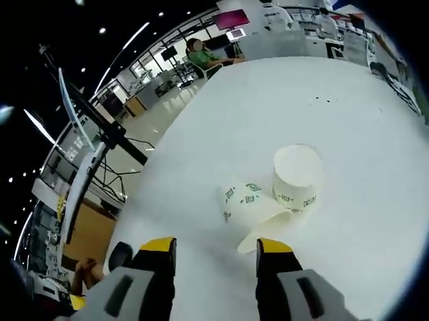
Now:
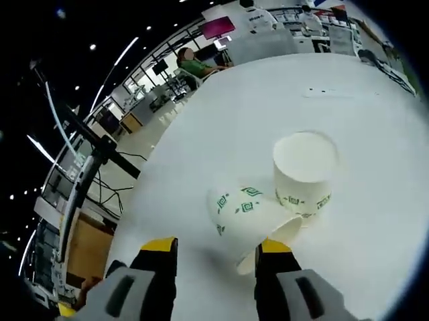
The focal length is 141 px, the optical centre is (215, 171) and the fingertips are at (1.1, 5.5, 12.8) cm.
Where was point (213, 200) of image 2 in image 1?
[222, 191]
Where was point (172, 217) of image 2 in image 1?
[180, 206]
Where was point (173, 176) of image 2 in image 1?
[182, 167]
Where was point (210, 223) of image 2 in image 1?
[218, 211]
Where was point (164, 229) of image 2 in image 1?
[171, 217]
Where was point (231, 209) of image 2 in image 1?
[236, 200]
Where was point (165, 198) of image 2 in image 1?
[173, 188]
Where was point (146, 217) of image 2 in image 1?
[153, 204]
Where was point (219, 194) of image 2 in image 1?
[227, 187]
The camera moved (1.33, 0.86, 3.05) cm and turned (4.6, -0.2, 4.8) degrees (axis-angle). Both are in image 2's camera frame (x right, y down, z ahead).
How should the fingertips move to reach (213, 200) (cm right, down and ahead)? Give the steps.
Match in image 1: (222, 191)
Lens distortion: small
Corrected for the turn = (222, 191) rotated by (-4.6, 0.2, -4.8) degrees = (225, 202)
Shift in x = 225 - 213 = 12 px
Pixels from centre = 225 - 215 = 10 px
Depth = (focal length * move right - pixels from centre * move ahead) / shift = (141 * 1.33 - 10 * 3.05) / 12 = (187.53 - 30.5) / 12 = 157.03 / 12 = 13.1 cm
Right of the camera = (x - centre x) * depth / focal length = (213 - 215) * 13.1 / 141 = -0.2 cm
Down from the camera = (y - centre y) * depth / focal length = (200 - 171) * 13.1 / 141 = 2.7 cm
Offset = (right, down, depth) - fingertips = (-0.2, 2.7, 13.1) - (1.1, 5.5, 12.8) = (-1.3, -2.8, 0.3) cm
Between the fingers? no
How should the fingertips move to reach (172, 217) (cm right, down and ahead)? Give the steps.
Match in image 1: (180, 206)
Lens distortion: too large to triangulate
Depth by eye ~ 22.5 cm
Right of the camera ~ -7.4 cm
Down from the camera ~ 7.9 cm
Offset = (right, down, depth) - fingertips = (-7.4, 7.9, 22.5) - (1.1, 5.5, 12.8) = (-8.5, 2.4, 9.7) cm
Between the fingers? no
